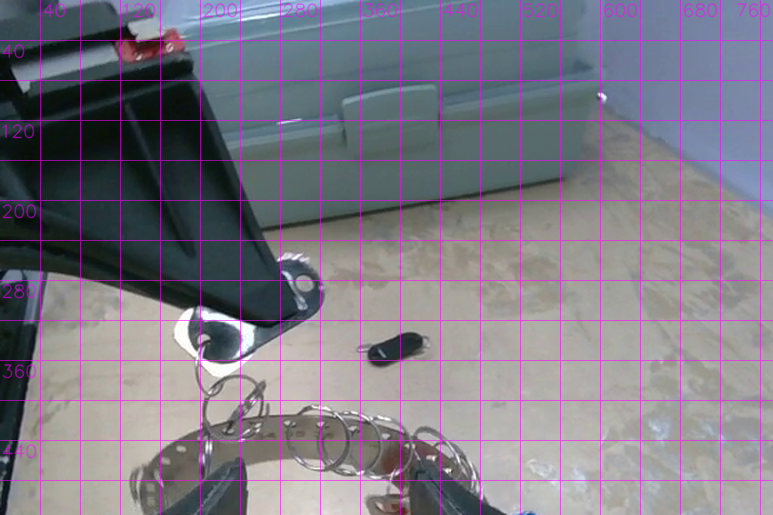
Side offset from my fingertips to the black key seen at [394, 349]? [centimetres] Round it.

5 cm right

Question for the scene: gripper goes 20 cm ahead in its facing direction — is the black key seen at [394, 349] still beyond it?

Yes

